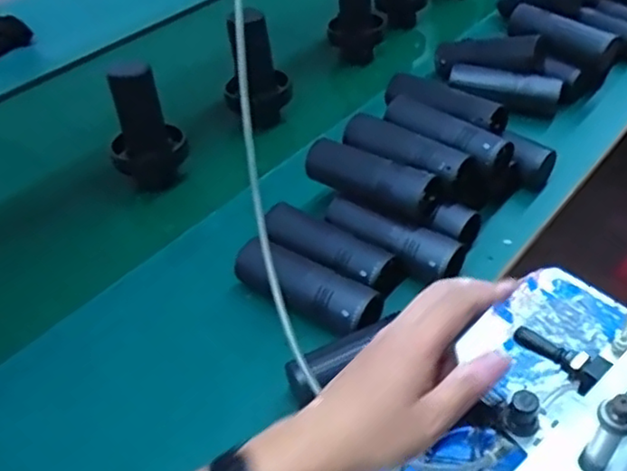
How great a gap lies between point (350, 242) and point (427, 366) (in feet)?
1.10

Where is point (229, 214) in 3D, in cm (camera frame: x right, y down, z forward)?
(-10.3, -2.6, 81.1)

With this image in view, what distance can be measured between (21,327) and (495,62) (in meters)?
0.76

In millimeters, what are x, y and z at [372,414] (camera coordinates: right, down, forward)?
(36, 107, 383)

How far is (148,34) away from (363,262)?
72.4 cm

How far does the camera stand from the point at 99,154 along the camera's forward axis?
919 millimetres

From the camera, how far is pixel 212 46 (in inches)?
44.89

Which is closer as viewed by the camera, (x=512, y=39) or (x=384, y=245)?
(x=384, y=245)

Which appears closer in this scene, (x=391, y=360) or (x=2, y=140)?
(x=391, y=360)

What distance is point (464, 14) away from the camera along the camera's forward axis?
1467 millimetres

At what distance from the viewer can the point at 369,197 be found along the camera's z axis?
28.75 inches

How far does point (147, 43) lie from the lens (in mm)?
1194

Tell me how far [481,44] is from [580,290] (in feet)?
1.49

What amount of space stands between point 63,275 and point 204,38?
53.9 cm

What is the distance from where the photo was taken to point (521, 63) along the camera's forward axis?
38.16 inches

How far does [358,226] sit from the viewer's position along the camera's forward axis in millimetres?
731

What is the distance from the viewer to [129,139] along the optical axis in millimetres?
876

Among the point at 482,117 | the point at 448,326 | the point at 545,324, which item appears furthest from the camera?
the point at 482,117

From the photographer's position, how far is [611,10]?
111.1 cm

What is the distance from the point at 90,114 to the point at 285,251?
632 mm

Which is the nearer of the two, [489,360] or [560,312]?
[489,360]

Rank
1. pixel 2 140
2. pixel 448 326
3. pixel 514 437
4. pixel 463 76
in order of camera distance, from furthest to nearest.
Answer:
pixel 2 140 → pixel 463 76 → pixel 514 437 → pixel 448 326

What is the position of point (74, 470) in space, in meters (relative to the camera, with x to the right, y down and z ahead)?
(-0.254, 0.251, 0.706)
